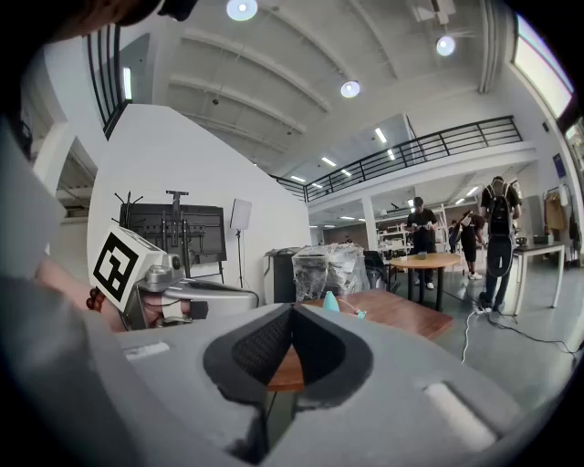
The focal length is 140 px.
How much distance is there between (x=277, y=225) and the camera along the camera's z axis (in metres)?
2.46

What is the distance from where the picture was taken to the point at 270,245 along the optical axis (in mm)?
2248

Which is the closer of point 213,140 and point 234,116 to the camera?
point 213,140

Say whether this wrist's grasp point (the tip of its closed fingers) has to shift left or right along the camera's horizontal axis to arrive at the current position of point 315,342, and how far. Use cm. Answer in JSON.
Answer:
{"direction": "right", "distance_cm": 2.1}

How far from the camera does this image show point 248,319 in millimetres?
76

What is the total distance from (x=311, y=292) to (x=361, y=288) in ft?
1.55

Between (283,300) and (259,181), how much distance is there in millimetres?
1985

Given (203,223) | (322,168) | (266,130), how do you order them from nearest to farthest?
1. (203,223)
2. (266,130)
3. (322,168)

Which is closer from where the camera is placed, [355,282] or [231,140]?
[355,282]

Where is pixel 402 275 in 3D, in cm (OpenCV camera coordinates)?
(277.3, 103.2, 289.1)

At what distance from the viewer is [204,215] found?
147.0 centimetres

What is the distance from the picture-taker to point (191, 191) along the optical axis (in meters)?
1.46

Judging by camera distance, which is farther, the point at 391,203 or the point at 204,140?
the point at 391,203

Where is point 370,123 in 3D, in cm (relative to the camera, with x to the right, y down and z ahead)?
(233.4, -333.9, 317.1)

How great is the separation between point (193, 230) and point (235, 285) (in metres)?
0.88

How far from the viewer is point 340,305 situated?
0.72 metres

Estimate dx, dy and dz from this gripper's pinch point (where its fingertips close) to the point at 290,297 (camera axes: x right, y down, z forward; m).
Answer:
(-0.028, 0.773, 1.596)

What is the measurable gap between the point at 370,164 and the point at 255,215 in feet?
12.67

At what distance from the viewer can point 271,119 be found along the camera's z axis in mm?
3968

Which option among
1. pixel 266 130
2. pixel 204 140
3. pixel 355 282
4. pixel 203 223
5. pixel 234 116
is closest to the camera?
pixel 355 282

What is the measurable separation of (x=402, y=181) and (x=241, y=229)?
3.90 metres

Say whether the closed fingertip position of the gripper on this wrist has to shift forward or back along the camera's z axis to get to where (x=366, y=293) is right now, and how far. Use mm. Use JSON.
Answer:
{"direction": "forward", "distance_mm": 726}

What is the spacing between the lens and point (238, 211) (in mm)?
1678

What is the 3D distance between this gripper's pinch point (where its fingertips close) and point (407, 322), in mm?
650

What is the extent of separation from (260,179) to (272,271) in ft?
5.33

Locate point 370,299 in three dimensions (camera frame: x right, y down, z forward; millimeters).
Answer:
(460, 392, 723)

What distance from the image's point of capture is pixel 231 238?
1765 millimetres
